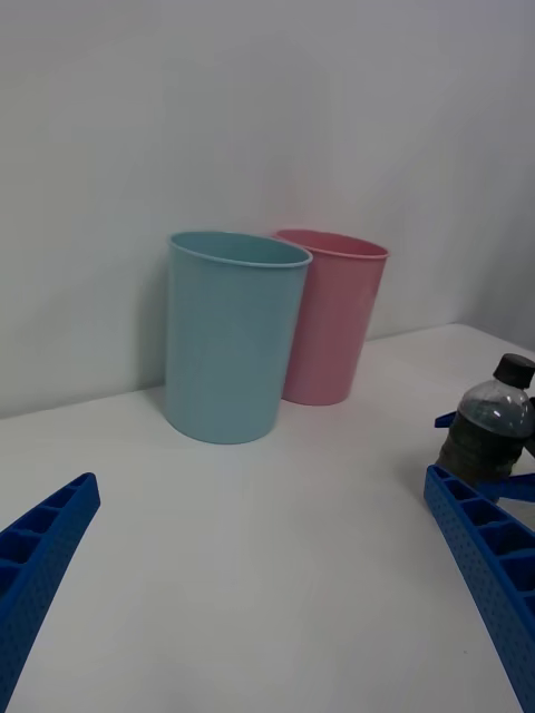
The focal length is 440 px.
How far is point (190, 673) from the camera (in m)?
0.269
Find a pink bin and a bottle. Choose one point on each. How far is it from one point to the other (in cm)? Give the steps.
Pink bin: at (328, 319), depth ~ 55.2 cm
Bottle: at (492, 429), depth ~ 41.3 cm
Gap across the image ~ 17.9 cm
Depth gap = 55.2 - 41.3 = 13.9 cm
Straight-line distance = sqrt(gap across the image**2 + depth gap**2) = sqrt(17.9**2 + 13.9**2) = 22.7 cm
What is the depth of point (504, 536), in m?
0.116
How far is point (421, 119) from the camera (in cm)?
71.1
